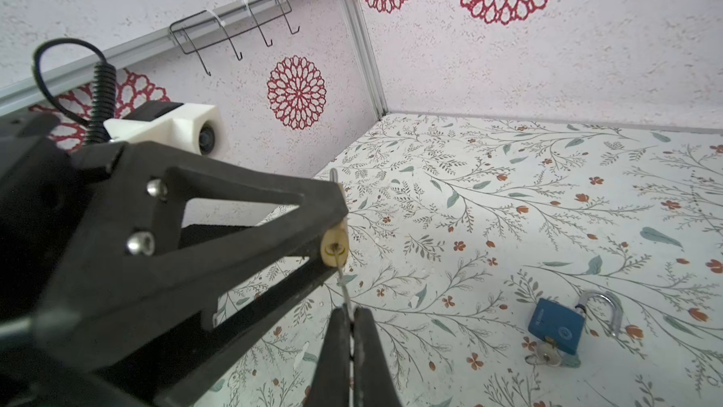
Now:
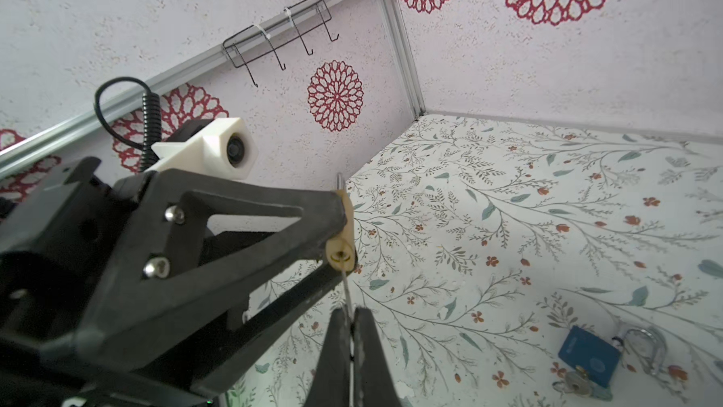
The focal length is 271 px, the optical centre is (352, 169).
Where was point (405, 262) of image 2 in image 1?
[373, 254]
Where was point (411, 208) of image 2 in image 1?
[377, 201]
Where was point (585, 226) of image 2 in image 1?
[542, 206]
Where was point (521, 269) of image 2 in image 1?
[487, 251]
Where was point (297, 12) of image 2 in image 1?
[255, 1]
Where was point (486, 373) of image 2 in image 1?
[460, 357]
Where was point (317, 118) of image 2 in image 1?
[277, 115]
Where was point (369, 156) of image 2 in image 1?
[333, 155]
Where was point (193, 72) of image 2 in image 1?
[133, 56]
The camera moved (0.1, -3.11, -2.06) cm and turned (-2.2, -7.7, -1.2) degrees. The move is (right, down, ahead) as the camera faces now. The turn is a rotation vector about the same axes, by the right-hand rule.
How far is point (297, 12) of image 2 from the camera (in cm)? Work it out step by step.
Same point in image 1: (255, 1)
Lens distortion: small, but non-square pixels can throw off triangulation
Depth by eye ≈ 59.4 cm
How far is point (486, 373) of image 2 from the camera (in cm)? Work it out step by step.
Same point in image 1: (460, 357)
Lens distortion: small, but non-square pixels can throw off triangulation
Depth by eye ≈ 28.7 cm
